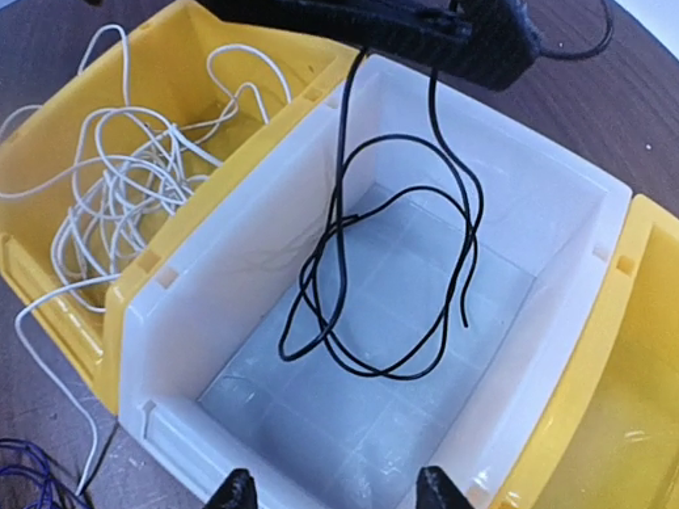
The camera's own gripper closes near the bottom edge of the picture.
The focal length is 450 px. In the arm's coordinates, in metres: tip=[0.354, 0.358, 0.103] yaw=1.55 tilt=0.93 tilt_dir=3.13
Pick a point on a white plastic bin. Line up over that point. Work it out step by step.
White plastic bin: at (336, 445)
Where the gripper would land: (340, 487)
Gap right in the picture ≈ -0.001 m
Gap up in the picture ≈ 0.018 m
Picture right, in the arm's axes = (cos(yaw), sin(yaw)) = (cos(1.55), sin(1.55)) = (0.021, 1.000)
Picture up, in the arm's axes = (-sin(yaw), cos(yaw)) = (-1.000, 0.021)
Move = gap right × picture right + gap up × picture up = -0.001 × (0.021, 1.000) + 0.018 × (-1.000, 0.021) = (-0.018, -0.001) m
Target = tip + move = (0.354, 0.358) + (-0.018, -0.001) = (0.336, 0.357) m
Distance to move = √((-0.018)² + (-0.001)²) = 0.018 m
Lined up already (within 0.02 m)? 0.018 < 0.02, so yes
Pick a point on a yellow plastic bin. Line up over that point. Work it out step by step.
Yellow plastic bin: at (172, 45)
Where the gripper would land: (340, 487)
Gap right in the picture ≈ -0.084 m
Gap up in the picture ≈ 0.203 m
Picture right, in the arm's axes = (cos(yaw), sin(yaw)) = (cos(1.55), sin(1.55)) = (0.021, 1.000)
Picture up, in the arm's axes = (-sin(yaw), cos(yaw)) = (-1.000, 0.021)
Move = gap right × picture right + gap up × picture up = -0.084 × (0.021, 1.000) + 0.203 × (-1.000, 0.021) = (-0.205, -0.080) m
Target = tip + move = (0.354, 0.358) + (-0.205, -0.080) = (0.149, 0.278) m
Distance to move = √((-0.205)² + (-0.080)²) = 0.220 m
Lined up already (within 0.02 m)? 0.220 ≥ 0.02, so no
